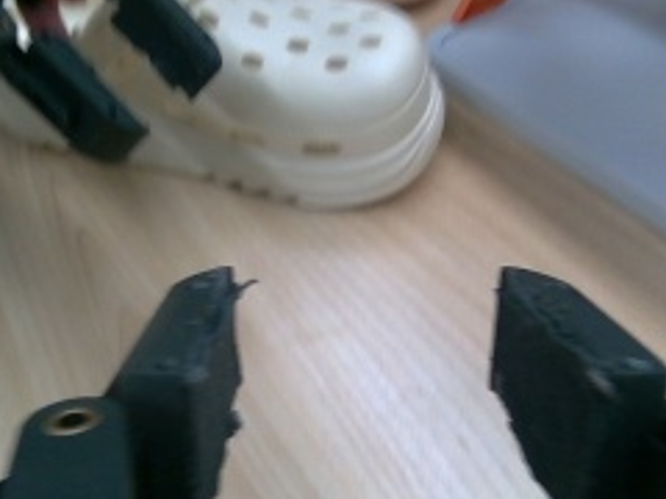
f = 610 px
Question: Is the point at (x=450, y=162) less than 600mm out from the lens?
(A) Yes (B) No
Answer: (A) Yes

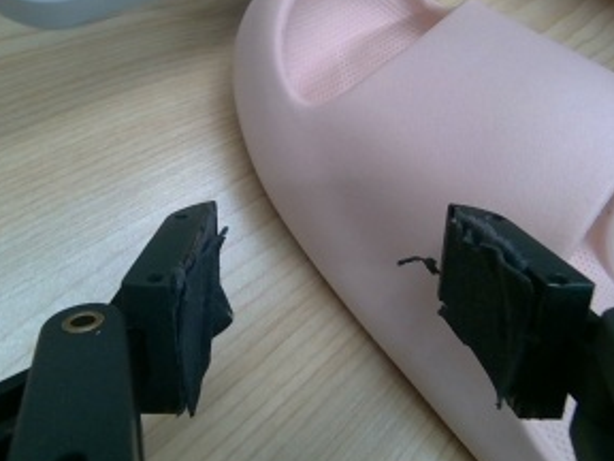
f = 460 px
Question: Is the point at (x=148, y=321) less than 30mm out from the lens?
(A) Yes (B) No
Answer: (B) No

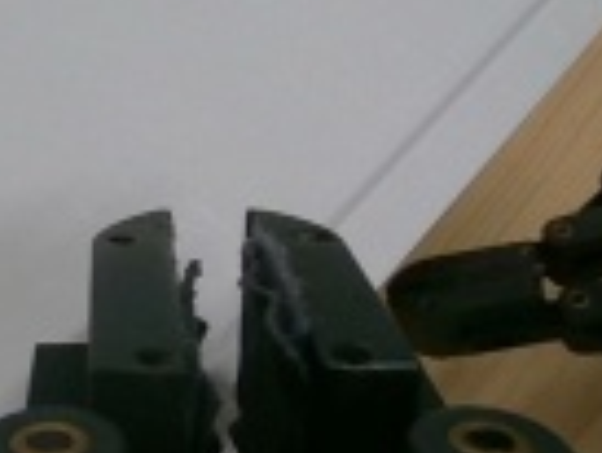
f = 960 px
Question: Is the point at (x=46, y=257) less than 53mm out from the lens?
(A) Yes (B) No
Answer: (B) No

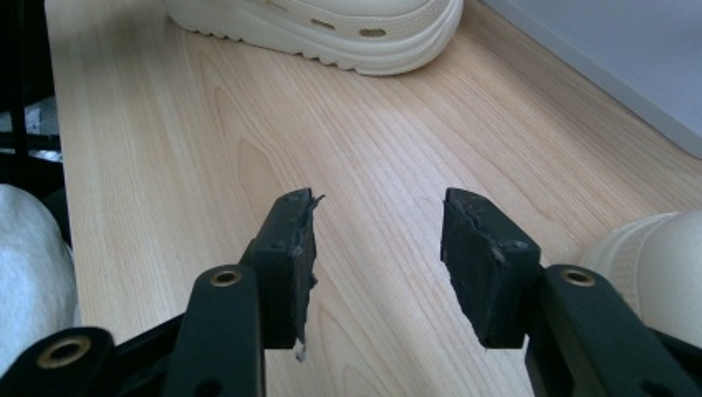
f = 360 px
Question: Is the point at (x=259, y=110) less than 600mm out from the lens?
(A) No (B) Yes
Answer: (B) Yes

